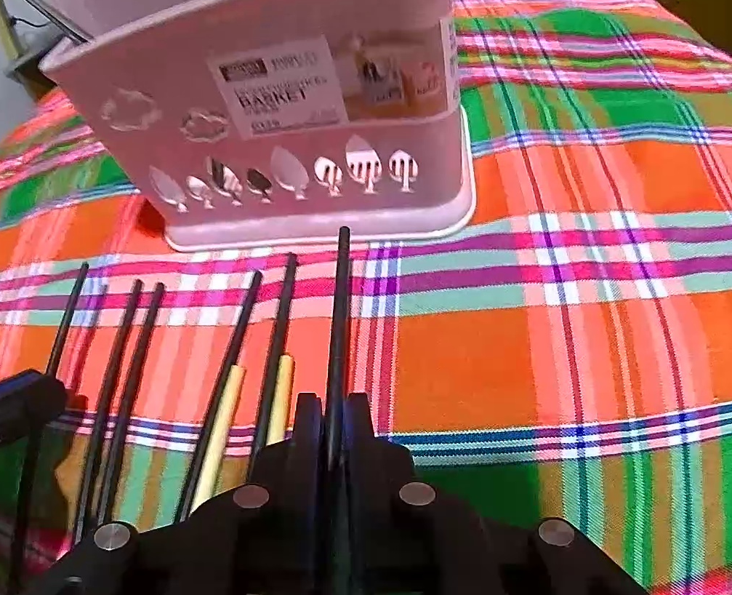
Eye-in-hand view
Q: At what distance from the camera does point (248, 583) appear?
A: It's roughly 63 mm from the lens.
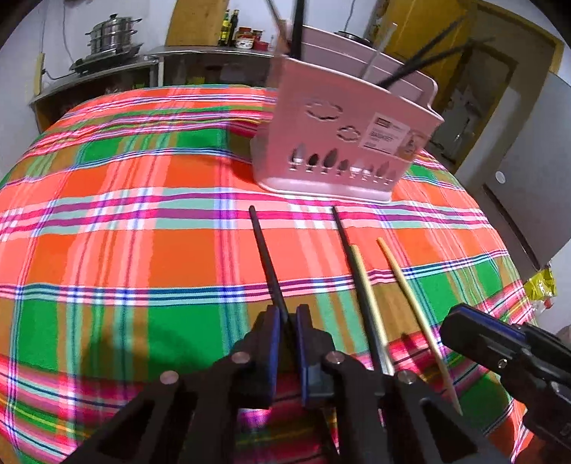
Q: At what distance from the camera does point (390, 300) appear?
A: It's roughly 147 mm from the lens.
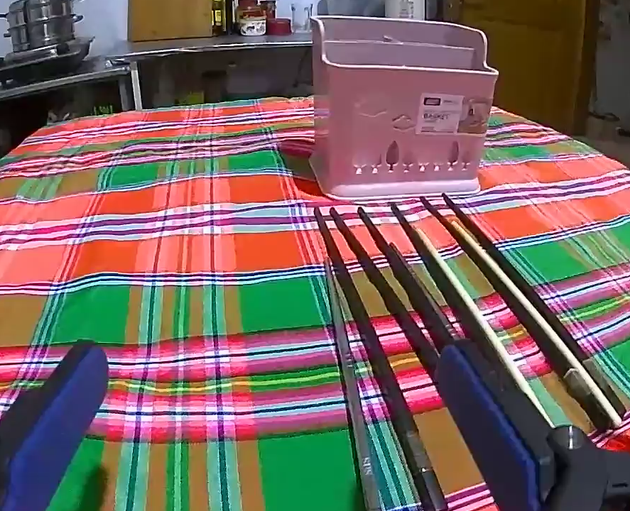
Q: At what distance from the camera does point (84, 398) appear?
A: It's roughly 88 mm from the lens.
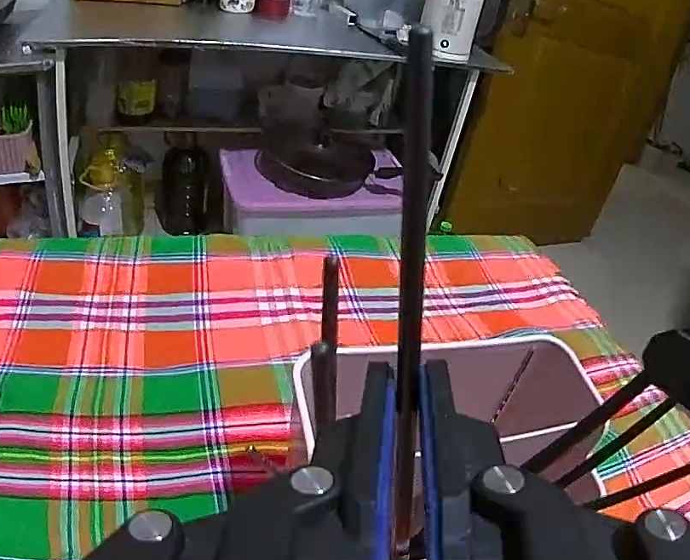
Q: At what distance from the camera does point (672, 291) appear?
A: It's roughly 1916 mm from the lens.
